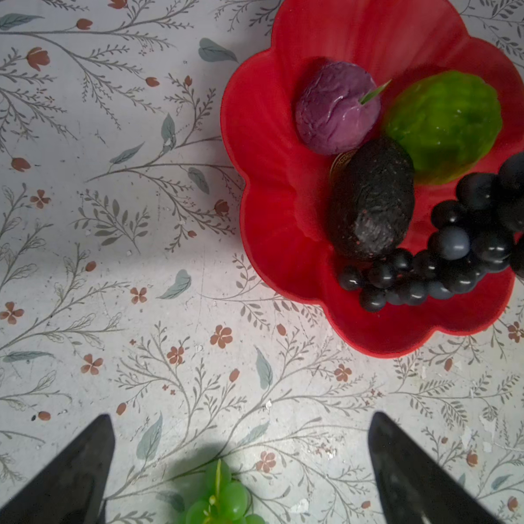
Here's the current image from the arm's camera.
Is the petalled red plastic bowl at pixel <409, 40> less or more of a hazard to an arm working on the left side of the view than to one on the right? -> Less
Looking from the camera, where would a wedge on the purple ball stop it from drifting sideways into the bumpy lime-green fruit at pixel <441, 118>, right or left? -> Right
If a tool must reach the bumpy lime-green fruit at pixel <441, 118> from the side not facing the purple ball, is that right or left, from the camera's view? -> Right
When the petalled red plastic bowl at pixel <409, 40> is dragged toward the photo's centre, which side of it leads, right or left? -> Left
